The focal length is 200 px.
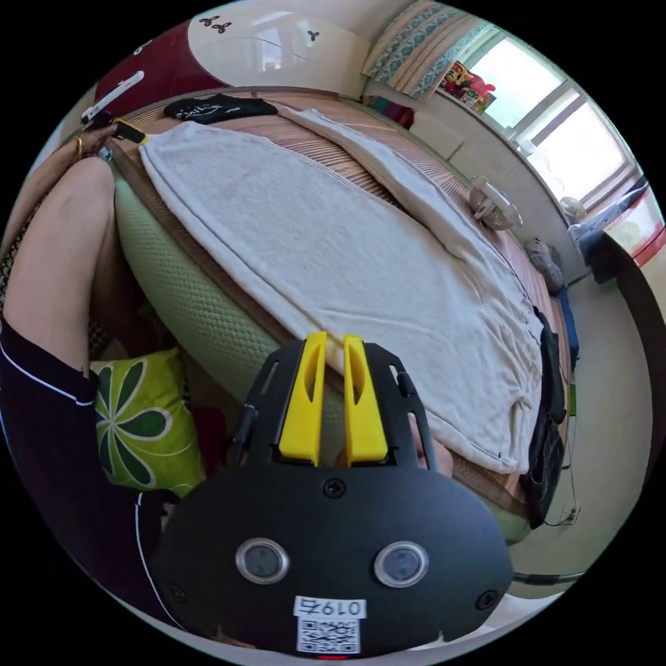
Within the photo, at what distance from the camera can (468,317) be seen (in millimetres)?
347

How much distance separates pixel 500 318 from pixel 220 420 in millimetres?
985

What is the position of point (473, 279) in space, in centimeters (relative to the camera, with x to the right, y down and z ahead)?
(33.7, -14.3, 38.7)

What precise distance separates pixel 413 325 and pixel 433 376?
8.4 centimetres

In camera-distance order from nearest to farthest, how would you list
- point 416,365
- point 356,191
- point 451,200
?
point 416,365
point 356,191
point 451,200

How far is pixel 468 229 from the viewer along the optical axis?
0.539 metres

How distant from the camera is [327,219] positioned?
11.98 inches

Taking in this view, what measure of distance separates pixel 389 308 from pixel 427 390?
134 mm

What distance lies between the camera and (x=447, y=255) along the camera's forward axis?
1.298ft

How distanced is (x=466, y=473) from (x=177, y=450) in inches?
20.23

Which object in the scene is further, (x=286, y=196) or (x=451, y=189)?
(x=451, y=189)

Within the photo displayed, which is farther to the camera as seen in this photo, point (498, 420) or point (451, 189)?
point (451, 189)

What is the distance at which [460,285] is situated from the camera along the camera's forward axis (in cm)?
37.3

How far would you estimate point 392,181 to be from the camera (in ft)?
1.308

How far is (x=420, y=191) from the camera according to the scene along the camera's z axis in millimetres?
474

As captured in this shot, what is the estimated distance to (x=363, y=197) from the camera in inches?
14.14

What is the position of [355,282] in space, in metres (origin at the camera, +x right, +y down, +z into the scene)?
(0.034, -0.084, 0.283)

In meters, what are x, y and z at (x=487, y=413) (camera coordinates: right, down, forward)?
(0.293, 0.142, 0.288)

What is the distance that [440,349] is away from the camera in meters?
0.294

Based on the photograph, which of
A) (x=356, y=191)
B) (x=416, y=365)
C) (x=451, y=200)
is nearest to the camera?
(x=416, y=365)

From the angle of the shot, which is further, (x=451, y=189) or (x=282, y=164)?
(x=451, y=189)

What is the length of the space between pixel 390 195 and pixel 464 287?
0.289 meters

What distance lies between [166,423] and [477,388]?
1.844 ft
